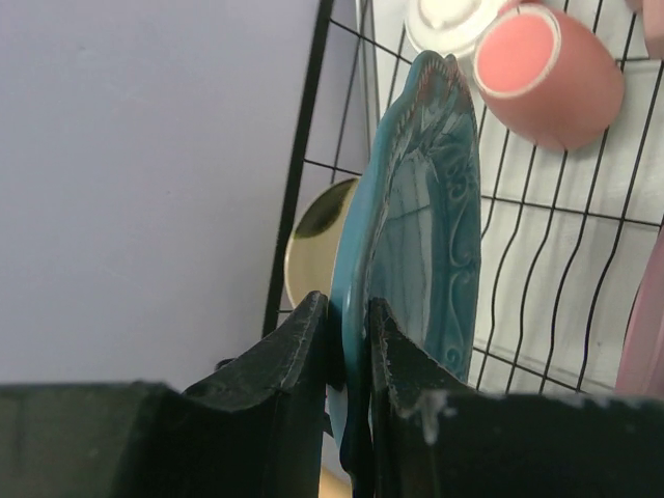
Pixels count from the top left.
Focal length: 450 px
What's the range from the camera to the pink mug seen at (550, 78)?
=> I'd say 25.6cm.
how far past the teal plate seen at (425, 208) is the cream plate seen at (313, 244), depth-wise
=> Estimated 18.2cm.
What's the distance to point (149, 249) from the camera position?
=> 35.1cm, roughly.
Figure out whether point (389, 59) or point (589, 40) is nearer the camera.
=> Point (589, 40).
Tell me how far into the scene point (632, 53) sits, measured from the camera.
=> Its depth is about 32.6cm.
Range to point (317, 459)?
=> Its depth is about 10.5cm.
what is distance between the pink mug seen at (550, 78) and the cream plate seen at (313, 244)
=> About 22.0cm, straight-line.
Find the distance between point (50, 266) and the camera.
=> 30.4cm or so.
